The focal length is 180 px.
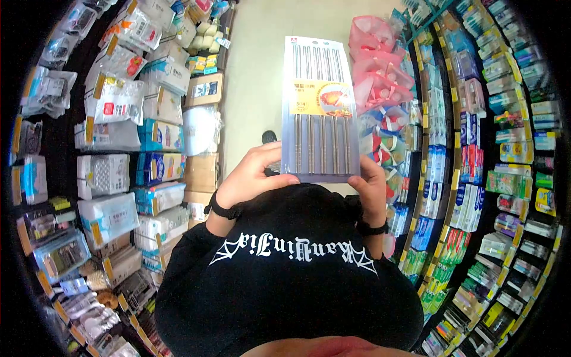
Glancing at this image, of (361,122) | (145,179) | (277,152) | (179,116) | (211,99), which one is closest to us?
(277,152)

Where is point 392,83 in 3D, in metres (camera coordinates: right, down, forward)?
(0.724, -0.674, 1.011)

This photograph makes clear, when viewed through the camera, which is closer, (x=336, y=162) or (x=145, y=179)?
(x=336, y=162)

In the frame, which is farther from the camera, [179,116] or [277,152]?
[179,116]

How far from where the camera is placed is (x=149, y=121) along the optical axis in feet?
2.16

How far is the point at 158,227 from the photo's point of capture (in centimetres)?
74.3

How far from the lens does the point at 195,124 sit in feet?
3.69

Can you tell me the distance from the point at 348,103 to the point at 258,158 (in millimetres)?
163

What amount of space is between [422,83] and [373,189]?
4.169 ft

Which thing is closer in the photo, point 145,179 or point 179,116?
point 145,179

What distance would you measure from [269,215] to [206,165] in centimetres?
103.7

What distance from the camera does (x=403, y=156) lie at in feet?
3.68

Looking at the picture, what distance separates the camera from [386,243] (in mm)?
1196

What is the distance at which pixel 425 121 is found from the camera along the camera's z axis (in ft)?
3.06

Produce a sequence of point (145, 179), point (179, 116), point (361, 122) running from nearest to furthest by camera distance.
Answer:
point (145, 179) < point (179, 116) < point (361, 122)

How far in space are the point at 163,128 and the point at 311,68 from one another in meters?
0.90

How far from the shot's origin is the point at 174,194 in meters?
0.89

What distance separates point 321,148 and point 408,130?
1250 mm

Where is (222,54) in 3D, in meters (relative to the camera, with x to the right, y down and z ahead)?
(-0.543, -1.001, 1.136)

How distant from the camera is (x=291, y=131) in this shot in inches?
9.95

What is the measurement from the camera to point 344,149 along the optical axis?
0.837ft

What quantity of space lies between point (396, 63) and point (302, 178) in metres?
1.42

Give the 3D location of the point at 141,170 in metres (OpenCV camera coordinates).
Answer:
(-0.737, -0.043, 0.683)
